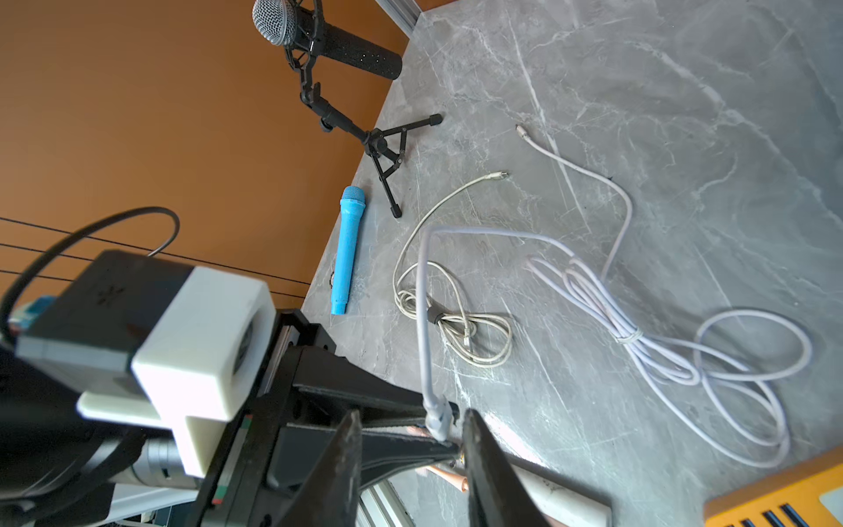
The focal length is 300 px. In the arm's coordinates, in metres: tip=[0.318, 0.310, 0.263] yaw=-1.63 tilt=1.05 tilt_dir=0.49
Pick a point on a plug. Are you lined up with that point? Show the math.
Plug: at (437, 417)
Where the gripper would land if lowered straight down: (602, 398)
Gap right in the image: about -0.023 m
Gap up in the image: about -0.002 m
Image right, in the arm's axes = (cos(yaw), sin(yaw)) = (cos(-1.63), sin(-1.63)) = (-0.059, -0.998)
Image up, in the arm's axes = (-sin(yaw), cos(yaw)) = (0.998, -0.059)
Move = gap right * image right + gap up * image up = -0.023 * (-0.059, -0.998) + (-0.002) * (0.998, -0.059) = (-0.001, 0.023) m
Goal = tip + move = (0.318, 0.310) + (-0.001, 0.023) = (0.317, 0.333) m
Distance to move = sqrt((-0.001)^2 + 0.023^2) = 0.023 m
Lined up (within 0.02 m)? 0.023 >= 0.02, so no
